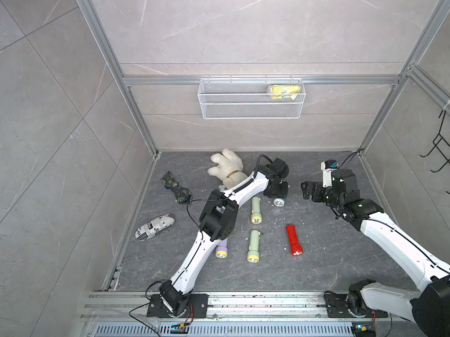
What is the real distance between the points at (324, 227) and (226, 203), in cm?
51.6
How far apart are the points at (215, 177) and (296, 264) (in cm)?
54.0
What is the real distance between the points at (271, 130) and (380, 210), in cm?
70.4
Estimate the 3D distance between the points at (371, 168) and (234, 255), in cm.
89.2
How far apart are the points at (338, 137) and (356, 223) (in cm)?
73.3
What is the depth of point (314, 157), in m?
1.201
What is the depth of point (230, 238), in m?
0.914
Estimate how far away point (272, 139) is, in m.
1.212
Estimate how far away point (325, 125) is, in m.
1.145
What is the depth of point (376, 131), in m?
1.134
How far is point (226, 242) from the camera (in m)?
0.875
